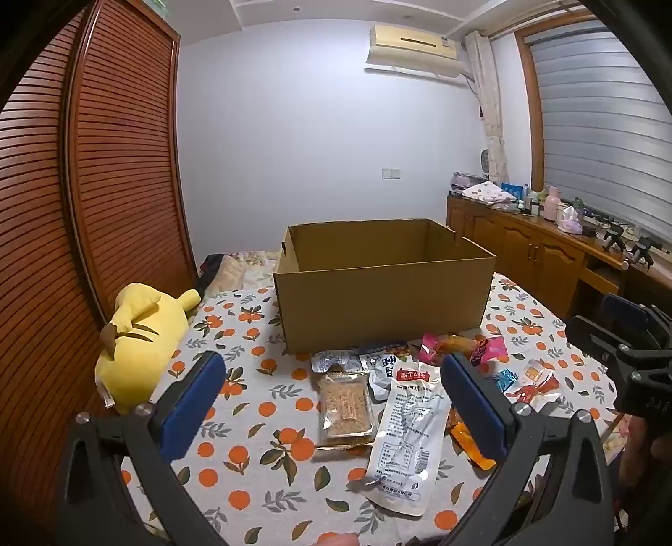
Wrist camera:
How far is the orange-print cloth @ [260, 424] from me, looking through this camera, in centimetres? 23.5 centimetres.
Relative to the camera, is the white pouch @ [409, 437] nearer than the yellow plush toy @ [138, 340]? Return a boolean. True
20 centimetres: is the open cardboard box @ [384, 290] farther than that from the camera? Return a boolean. True
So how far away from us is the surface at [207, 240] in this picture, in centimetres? 213.8 centimetres.
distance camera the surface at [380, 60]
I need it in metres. 1.551 metres.
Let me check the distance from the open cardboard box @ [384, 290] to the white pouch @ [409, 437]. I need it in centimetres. 17.4 centimetres.
